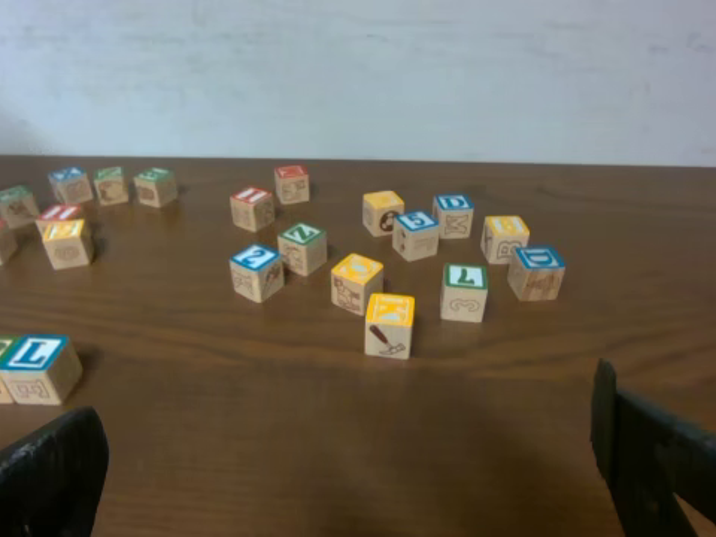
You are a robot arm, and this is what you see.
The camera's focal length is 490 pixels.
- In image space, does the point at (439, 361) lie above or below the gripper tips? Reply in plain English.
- In the frame, the point at (439, 361) is above the gripper tips.
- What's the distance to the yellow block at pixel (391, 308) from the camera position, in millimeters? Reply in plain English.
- Looks like 318 mm.
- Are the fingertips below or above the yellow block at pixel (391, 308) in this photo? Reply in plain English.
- The fingertips appear below the yellow block at pixel (391, 308) in the photo.
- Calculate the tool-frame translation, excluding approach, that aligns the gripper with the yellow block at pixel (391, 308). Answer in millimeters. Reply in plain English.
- You'd move 33 mm to the right and 86 mm down.
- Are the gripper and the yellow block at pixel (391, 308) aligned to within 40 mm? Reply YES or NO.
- NO
